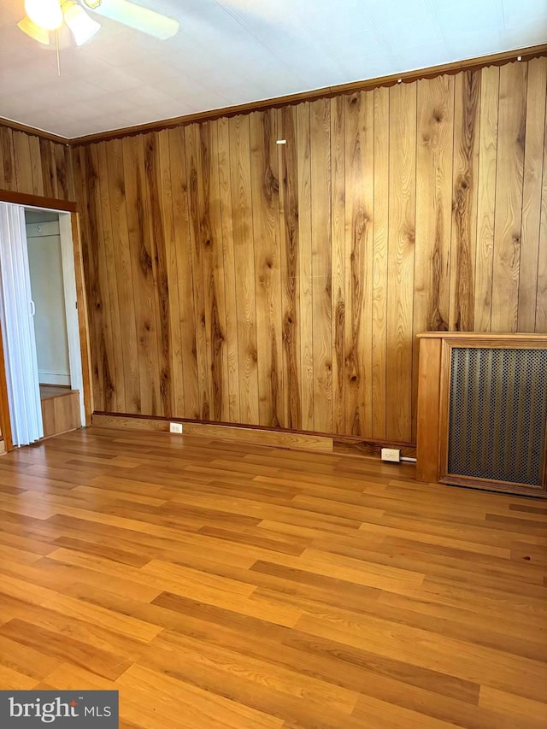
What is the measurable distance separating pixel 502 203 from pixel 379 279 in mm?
885

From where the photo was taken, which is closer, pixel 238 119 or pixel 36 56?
pixel 36 56

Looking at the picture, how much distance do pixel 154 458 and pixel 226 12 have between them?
2876mm

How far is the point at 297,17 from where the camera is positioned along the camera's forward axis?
258 centimetres

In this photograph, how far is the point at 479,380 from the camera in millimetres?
3078

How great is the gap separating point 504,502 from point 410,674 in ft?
5.19

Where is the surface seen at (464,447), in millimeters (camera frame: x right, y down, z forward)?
(1186, 515, 3184)

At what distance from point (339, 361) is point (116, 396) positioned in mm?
2222

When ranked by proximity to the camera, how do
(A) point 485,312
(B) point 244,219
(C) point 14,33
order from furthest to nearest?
1. (B) point 244,219
2. (A) point 485,312
3. (C) point 14,33

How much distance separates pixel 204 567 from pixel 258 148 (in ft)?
9.76

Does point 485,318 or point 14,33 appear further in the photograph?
point 485,318

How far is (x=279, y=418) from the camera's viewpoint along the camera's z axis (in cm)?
408

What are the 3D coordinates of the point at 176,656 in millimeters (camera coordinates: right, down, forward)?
(-333, 1002, 1758)

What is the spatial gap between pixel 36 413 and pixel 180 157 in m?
2.45

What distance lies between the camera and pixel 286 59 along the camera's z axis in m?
3.06

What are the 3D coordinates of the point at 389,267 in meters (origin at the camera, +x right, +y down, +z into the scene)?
(0.80, -0.67, 3.55)

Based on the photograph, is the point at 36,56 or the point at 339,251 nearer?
the point at 36,56

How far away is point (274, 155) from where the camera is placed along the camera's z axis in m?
3.80

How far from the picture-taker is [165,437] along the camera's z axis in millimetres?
4406

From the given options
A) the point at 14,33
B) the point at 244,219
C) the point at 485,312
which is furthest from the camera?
the point at 244,219

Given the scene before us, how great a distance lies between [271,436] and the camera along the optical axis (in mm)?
4094

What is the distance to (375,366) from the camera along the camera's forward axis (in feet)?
12.1

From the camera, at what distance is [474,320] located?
11.0 ft
